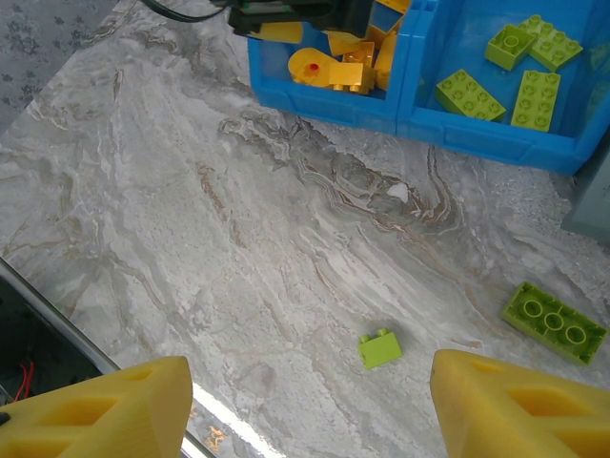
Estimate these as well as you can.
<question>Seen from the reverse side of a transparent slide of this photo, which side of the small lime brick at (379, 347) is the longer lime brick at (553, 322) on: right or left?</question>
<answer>left</answer>
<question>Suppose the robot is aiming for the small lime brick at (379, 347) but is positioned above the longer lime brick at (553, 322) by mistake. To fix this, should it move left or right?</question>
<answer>left</answer>
